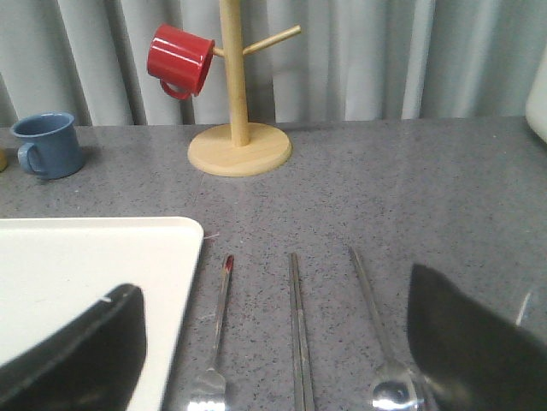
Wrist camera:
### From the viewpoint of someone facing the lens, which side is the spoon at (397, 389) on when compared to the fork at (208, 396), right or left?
left

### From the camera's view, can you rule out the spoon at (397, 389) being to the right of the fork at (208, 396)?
no

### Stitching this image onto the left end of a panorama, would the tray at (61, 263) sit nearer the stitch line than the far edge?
no

